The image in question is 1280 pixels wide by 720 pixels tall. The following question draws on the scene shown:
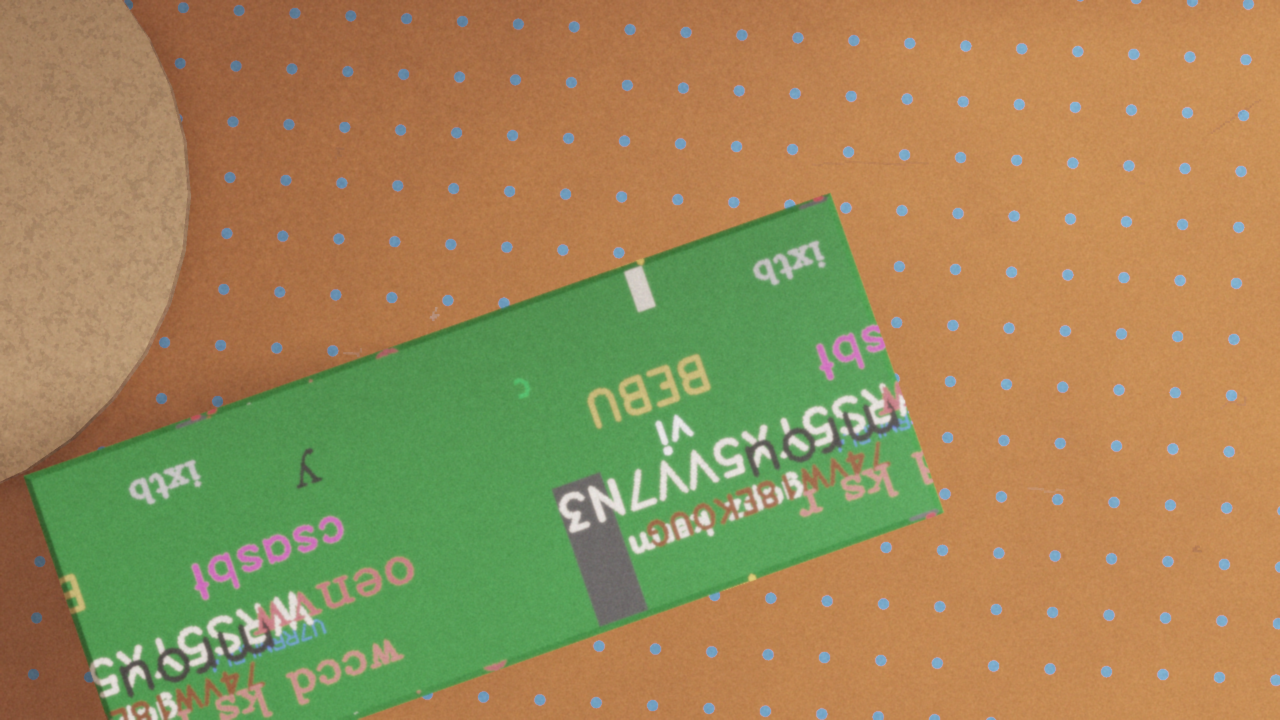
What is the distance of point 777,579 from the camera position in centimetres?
54.7

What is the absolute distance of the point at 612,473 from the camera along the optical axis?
38.7 cm

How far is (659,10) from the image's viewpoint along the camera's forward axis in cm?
55.1

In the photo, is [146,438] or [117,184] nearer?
[146,438]

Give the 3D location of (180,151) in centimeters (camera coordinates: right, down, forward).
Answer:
(-7.2, -3.3, 54.6)

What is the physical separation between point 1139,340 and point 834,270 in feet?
0.56

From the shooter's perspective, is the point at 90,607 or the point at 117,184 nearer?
the point at 90,607

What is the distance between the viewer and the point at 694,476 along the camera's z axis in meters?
0.39

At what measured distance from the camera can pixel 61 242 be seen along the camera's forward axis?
54.6 centimetres

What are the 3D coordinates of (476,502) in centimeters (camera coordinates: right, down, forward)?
(-1.8, 1.6, 38.7)

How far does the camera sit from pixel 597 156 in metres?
0.55

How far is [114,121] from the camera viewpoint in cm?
54.7

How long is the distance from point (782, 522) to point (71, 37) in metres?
0.20

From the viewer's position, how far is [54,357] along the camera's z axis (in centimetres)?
54.5

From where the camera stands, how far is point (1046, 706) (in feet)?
1.79

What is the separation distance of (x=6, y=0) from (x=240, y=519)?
18.6cm

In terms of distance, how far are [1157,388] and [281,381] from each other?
5.42 inches

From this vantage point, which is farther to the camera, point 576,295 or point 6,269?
point 6,269

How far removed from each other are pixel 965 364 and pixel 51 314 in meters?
0.14

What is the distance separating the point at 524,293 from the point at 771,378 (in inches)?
6.53

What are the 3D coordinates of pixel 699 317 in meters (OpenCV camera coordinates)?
(0.007, -0.005, 0.387)
